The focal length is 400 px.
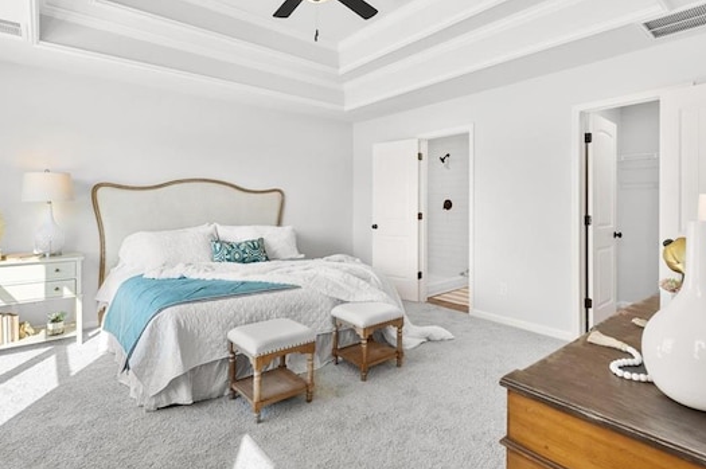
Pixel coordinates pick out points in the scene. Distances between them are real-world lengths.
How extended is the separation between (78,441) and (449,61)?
12.8ft

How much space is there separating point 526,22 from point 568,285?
231cm

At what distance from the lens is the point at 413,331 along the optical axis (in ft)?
11.7

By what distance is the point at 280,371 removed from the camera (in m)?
2.69

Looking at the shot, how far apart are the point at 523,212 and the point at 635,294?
6.38ft

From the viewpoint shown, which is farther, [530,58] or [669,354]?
[530,58]

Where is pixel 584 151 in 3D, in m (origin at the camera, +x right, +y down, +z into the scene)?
(2.09, -0.75, 3.47)

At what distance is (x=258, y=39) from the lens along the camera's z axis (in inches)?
156

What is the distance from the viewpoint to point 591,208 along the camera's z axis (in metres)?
3.52

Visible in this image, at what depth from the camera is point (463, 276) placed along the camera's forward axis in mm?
6186

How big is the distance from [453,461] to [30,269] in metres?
3.45

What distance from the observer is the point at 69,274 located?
139 inches

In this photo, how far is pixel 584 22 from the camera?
2776 millimetres

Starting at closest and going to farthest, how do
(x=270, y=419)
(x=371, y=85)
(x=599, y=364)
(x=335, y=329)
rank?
(x=599, y=364) → (x=270, y=419) → (x=335, y=329) → (x=371, y=85)

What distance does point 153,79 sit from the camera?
3.96 metres

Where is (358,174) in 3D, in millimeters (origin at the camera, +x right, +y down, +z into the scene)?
(95, -898, 5875)

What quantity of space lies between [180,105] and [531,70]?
11.8 ft

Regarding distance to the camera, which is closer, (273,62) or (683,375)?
(683,375)

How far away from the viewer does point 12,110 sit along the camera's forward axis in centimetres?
362

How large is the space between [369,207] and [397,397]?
3.49m

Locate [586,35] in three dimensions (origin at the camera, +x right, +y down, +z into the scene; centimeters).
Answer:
(171, -145, 277)

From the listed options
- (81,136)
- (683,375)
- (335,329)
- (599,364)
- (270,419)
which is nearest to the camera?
(683,375)

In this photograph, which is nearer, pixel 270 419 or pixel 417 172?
pixel 270 419
